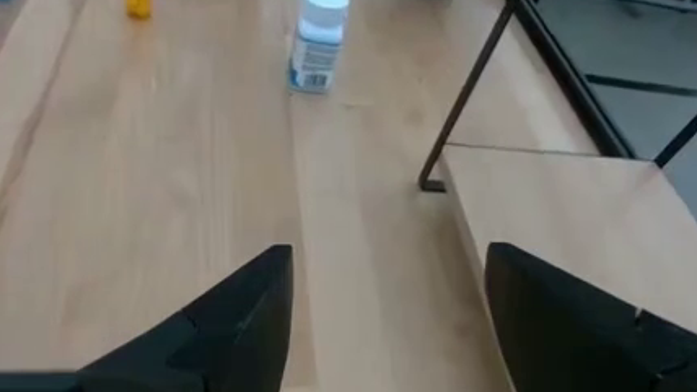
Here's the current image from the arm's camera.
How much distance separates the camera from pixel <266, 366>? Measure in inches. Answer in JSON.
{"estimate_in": 3.3}
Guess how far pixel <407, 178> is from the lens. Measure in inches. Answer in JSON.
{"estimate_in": 16.7}
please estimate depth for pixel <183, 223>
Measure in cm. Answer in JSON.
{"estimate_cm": 34.7}
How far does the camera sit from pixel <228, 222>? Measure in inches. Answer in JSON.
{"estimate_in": 14.0}
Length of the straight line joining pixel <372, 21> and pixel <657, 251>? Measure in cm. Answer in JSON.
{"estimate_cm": 35.7}
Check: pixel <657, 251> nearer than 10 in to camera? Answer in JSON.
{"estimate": false}
